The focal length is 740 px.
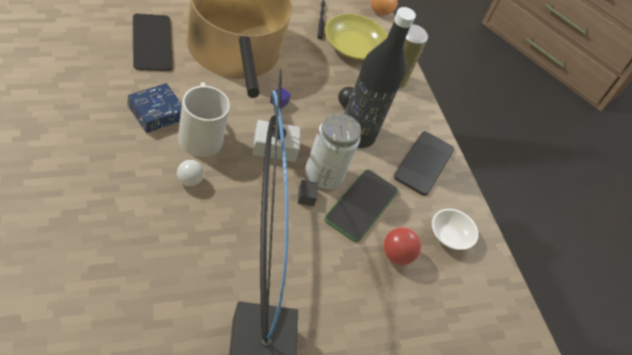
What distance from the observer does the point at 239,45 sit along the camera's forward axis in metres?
1.385

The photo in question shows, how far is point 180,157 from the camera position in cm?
130.5

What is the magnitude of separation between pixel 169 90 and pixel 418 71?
54.7cm

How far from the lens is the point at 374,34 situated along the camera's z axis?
1612mm

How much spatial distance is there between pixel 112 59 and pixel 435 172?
0.658 metres

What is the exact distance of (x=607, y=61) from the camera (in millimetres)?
2654

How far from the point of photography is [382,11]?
1653 millimetres

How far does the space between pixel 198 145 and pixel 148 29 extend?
0.330 m

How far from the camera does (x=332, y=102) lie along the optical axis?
1.476m

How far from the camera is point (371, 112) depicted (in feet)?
4.393

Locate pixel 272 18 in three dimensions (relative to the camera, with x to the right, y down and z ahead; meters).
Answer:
(-0.090, -0.332, 1.536)

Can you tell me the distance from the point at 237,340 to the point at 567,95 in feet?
6.921

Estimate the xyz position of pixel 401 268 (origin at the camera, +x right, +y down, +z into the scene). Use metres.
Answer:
(0.146, 0.155, 1.268)

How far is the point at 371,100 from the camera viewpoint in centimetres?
131.7

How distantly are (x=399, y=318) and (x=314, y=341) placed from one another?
153 millimetres

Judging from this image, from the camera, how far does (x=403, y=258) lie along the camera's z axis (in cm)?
123.5

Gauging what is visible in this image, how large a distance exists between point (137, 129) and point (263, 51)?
0.946 feet

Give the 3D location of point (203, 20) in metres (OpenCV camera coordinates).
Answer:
(-0.210, -0.294, 1.369)
